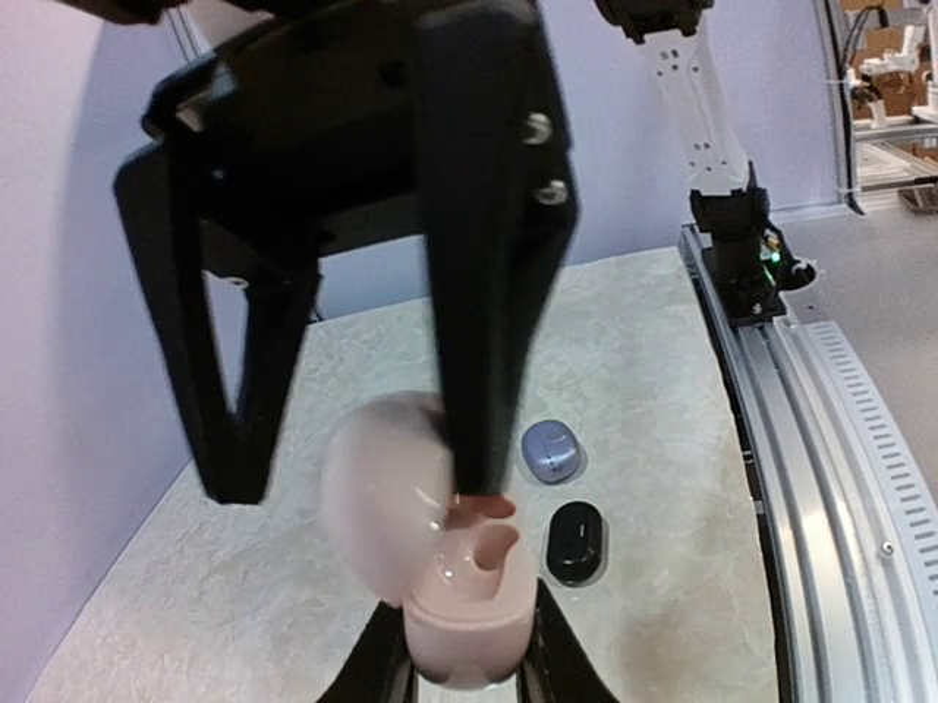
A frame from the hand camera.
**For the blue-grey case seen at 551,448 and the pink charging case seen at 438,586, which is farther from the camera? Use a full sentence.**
Of the blue-grey case seen at 551,448 and the pink charging case seen at 438,586, the one sitting further away is the blue-grey case.

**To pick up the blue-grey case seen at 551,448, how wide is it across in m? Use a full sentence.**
The blue-grey case seen at 551,448 measures 0.048 meters across.

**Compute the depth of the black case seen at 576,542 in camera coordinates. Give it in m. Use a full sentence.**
The camera sees the black case seen at 576,542 at a depth of 0.320 meters.

